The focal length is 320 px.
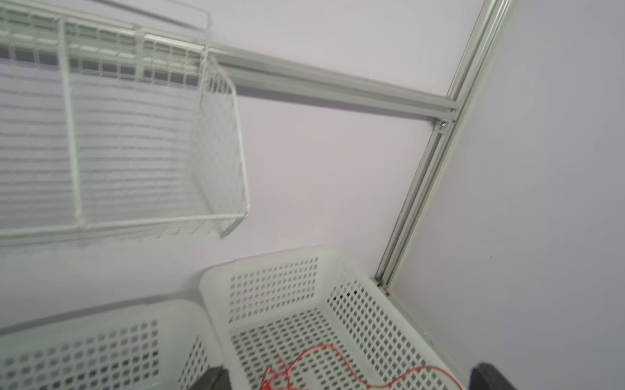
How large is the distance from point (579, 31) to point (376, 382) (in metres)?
0.57

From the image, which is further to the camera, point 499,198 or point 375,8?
point 499,198

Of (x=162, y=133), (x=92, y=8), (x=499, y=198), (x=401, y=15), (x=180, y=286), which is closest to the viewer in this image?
(x=92, y=8)

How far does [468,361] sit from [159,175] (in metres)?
0.62

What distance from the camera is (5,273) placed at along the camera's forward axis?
37.2 centimetres

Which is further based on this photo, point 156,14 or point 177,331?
point 177,331

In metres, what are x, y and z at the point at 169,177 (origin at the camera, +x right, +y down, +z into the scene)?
(-0.171, -0.019, 0.408)

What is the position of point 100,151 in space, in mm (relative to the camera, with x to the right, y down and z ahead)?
(-218, -41, 357)

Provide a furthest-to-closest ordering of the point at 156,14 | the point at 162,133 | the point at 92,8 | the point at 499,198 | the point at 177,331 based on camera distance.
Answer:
the point at 499,198
the point at 177,331
the point at 162,133
the point at 156,14
the point at 92,8

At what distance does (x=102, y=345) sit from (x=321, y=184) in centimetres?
35.0

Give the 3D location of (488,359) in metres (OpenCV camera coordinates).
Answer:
(0.330, 0.287, 0.552)

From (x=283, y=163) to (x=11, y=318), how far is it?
0.36m

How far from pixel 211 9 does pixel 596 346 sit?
2.123ft

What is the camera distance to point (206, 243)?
48.4 cm

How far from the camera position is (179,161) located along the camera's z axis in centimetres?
40.5

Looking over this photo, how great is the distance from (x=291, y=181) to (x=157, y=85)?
0.22 m

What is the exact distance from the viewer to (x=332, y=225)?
1.983 ft

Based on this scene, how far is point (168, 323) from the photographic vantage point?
1.373 feet

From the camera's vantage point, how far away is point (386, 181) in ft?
2.04

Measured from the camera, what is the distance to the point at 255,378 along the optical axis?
0.46 m

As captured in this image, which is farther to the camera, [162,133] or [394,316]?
[394,316]

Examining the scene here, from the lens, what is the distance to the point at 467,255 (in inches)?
22.89

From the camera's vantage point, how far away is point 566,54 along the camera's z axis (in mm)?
437
